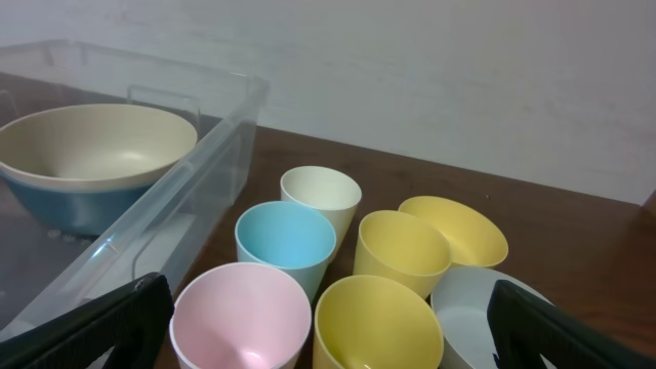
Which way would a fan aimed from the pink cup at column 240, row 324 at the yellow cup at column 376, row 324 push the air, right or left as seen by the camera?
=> right
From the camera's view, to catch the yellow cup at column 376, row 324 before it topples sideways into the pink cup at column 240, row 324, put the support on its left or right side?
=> left
